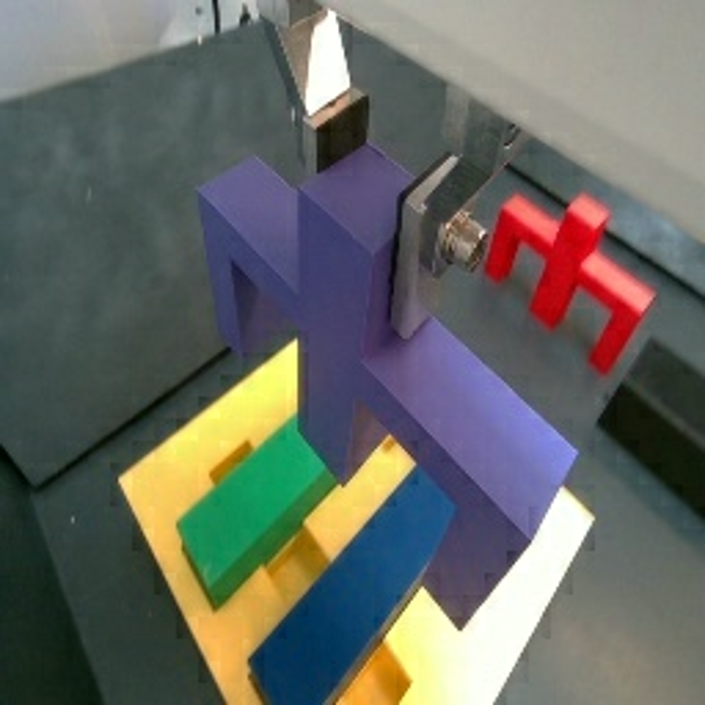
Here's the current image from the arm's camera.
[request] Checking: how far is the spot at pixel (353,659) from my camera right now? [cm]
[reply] 21.6 cm
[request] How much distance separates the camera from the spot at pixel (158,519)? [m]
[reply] 0.276 m
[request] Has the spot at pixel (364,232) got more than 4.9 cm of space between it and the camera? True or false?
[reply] true
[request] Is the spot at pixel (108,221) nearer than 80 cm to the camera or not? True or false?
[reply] true
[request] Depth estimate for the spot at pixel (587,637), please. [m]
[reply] 0.306 m
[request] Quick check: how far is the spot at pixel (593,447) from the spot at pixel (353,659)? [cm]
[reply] 28.7 cm
